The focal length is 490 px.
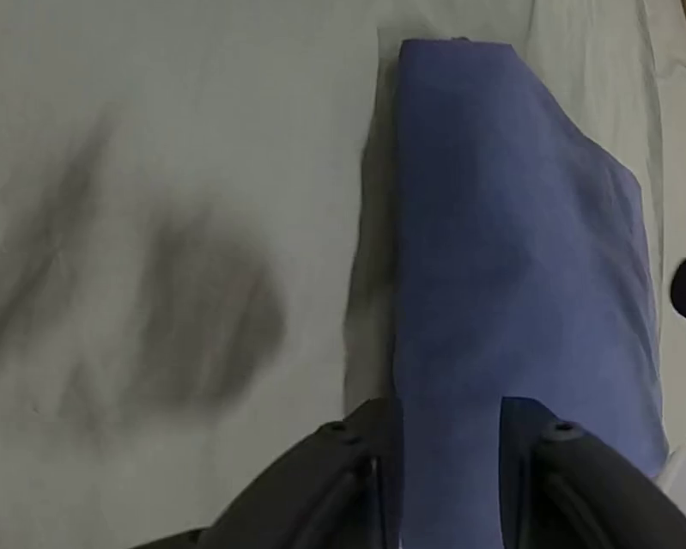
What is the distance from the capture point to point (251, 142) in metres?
0.154

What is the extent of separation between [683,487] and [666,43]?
1.916 ft

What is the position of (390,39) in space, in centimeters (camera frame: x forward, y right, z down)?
(19.5, 1.8, -10.1)

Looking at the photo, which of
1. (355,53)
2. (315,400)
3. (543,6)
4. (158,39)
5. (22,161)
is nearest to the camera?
(22,161)

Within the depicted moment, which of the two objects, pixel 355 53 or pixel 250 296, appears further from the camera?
pixel 355 53

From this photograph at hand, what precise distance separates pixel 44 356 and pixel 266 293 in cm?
6.9

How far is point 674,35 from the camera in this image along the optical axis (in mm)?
578

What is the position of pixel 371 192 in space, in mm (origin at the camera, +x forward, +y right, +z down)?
(184, 10, -31)

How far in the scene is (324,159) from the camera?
17.2 centimetres

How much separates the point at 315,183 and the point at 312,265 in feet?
0.094

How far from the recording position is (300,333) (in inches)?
6.30

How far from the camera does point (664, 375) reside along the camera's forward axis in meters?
0.350

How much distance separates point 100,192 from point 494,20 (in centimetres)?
23.1

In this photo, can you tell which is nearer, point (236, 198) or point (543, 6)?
point (236, 198)

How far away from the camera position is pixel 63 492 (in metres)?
0.111

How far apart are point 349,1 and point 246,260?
11.7cm

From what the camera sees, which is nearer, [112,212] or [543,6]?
[112,212]

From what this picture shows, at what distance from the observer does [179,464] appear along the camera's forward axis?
0.431 ft

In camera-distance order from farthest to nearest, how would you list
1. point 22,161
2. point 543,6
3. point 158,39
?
point 543,6
point 158,39
point 22,161

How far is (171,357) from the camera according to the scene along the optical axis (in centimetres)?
13.4

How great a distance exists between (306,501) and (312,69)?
147mm

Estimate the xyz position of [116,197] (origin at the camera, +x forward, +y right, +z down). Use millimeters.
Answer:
(128, -64, -19)

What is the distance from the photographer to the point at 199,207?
0.467ft
